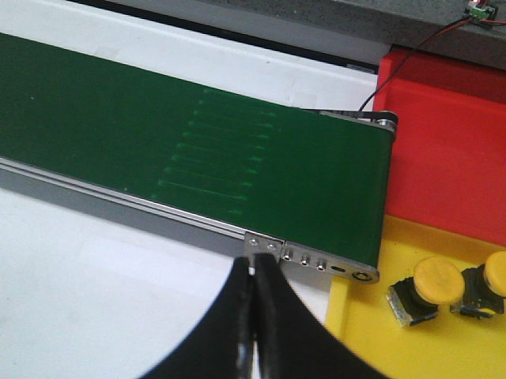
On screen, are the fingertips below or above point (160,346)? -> above
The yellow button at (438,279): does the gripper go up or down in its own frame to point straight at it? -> down
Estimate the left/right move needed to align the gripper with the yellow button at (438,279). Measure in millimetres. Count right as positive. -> +142
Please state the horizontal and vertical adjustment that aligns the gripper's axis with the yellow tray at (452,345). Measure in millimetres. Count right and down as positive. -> [+175, +189]
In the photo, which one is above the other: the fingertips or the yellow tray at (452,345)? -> the fingertips
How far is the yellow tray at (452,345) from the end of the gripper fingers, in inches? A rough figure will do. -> 12
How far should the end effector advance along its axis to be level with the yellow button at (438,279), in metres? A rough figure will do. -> 0.16
